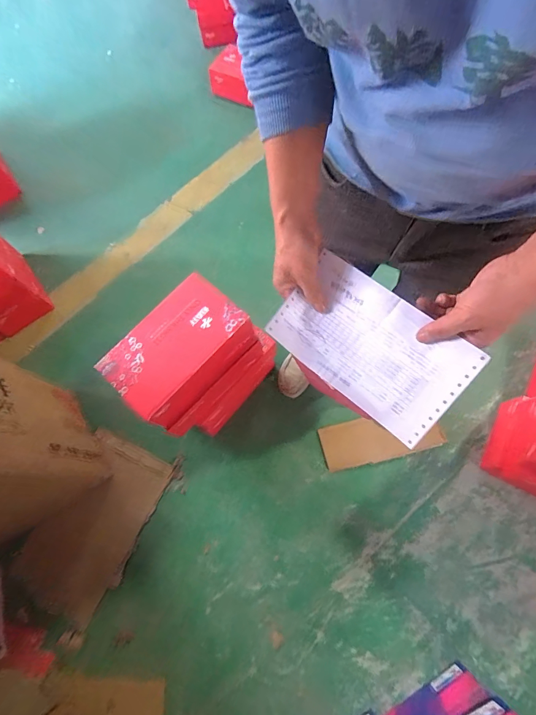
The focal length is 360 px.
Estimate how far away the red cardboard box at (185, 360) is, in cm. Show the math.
Edges: (229, 298), (125, 404)
Actual size ≈ 35.2 cm
Apparent size = sqrt((229 - 125)^2 + (404 - 298)^2) = 148 px
Depth = focal length * actual size / apparent size = 360 * 35.2 / 148 = 85.6 cm
